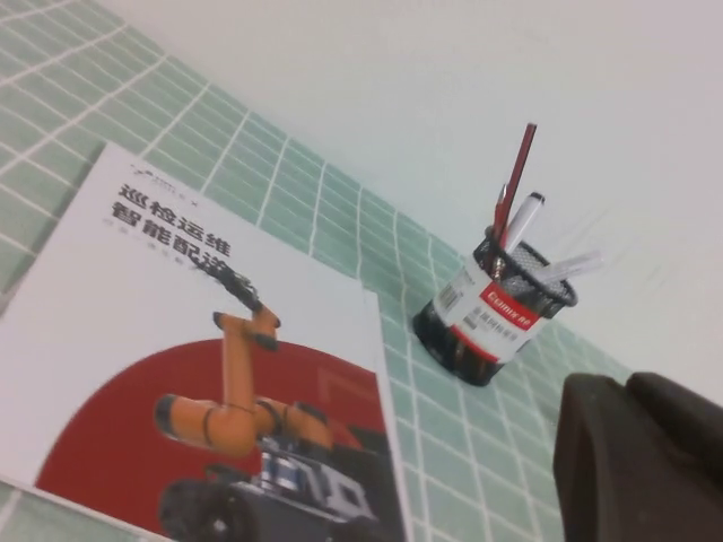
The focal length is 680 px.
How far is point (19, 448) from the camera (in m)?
0.261
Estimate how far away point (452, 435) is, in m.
0.488
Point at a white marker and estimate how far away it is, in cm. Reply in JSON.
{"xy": [533, 202], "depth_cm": 58.1}
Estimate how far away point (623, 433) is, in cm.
9.1
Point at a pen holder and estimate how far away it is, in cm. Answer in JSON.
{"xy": [482, 316], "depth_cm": 55.4}
